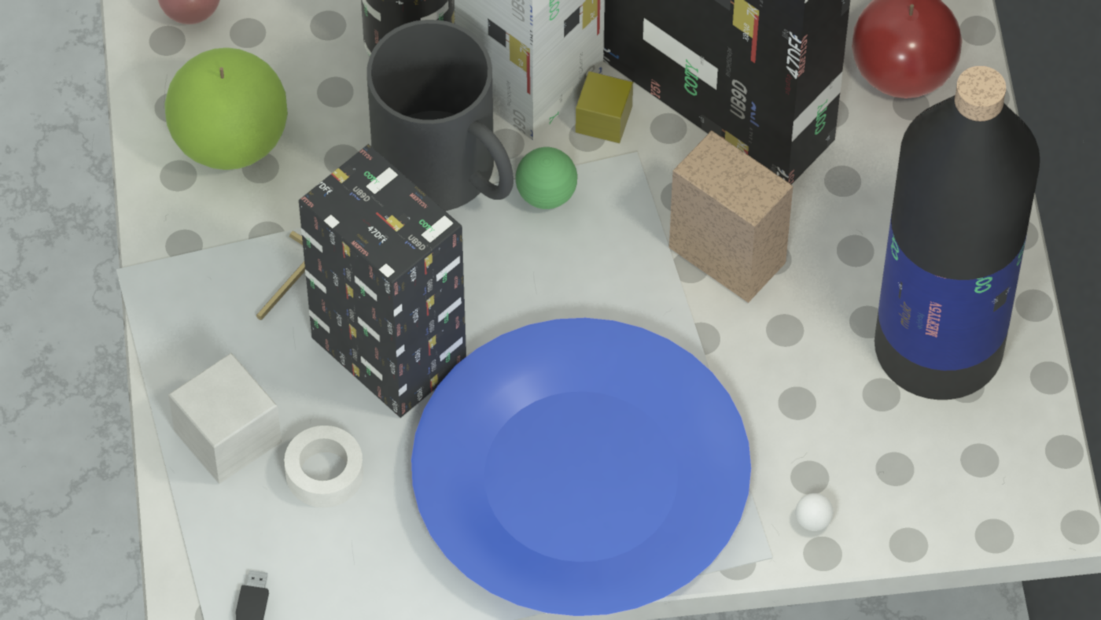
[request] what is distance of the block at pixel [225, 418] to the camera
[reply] 2.67m
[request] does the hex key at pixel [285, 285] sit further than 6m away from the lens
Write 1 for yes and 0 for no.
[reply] 0
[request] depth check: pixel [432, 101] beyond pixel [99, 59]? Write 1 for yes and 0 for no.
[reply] 0
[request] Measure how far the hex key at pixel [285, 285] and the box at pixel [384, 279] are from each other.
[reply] 0.21m
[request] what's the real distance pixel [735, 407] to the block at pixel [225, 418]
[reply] 0.34m
